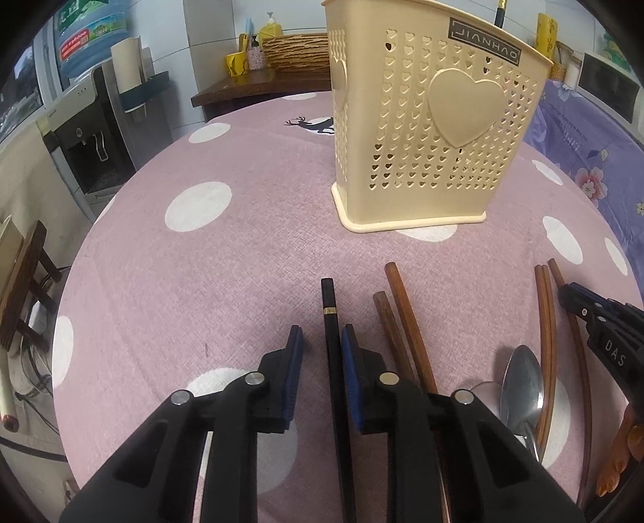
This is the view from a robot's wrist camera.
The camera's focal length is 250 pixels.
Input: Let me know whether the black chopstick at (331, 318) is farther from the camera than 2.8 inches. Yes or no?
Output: Yes.
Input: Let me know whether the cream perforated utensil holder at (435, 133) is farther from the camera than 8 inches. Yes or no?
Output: No.
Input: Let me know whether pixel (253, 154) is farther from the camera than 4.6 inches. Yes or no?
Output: Yes.
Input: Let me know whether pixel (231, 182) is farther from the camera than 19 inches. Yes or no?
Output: No.
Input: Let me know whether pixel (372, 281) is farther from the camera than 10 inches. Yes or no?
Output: No.
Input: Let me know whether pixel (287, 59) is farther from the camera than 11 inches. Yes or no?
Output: Yes.
